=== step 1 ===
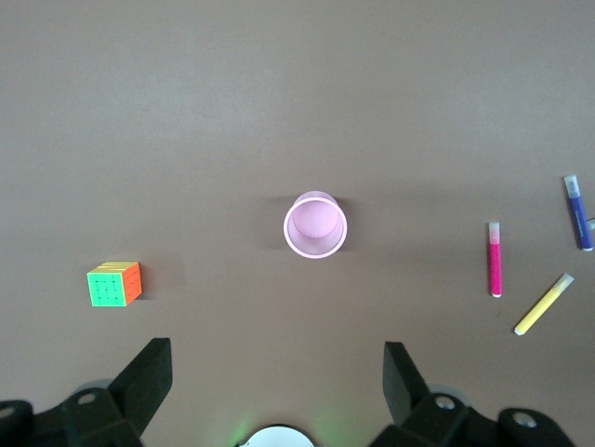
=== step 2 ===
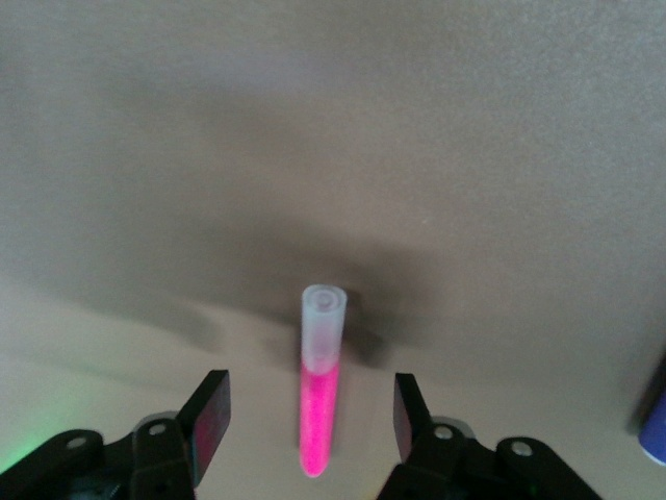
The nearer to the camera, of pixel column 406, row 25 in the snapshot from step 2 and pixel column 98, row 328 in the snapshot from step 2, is pixel column 406, row 25 in the snapshot from step 2.
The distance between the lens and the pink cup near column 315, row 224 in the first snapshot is 60.1 centimetres.
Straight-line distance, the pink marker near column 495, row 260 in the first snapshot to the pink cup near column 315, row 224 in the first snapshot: 30.8 centimetres.
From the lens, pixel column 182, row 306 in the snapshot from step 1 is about 65.9 centimetres away.
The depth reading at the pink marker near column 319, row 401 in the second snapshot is 17.6 centimetres.
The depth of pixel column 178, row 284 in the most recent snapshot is 15.4 centimetres.
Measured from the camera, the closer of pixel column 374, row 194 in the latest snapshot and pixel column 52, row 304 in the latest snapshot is pixel column 374, row 194 in the latest snapshot.
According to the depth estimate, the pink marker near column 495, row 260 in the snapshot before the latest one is 60.2 centimetres from the camera.
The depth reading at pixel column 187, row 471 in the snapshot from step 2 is 9.1 centimetres.
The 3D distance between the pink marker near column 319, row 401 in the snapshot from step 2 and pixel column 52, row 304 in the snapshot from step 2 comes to 12.3 centimetres.
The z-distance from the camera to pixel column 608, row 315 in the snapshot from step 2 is 13.4 centimetres.
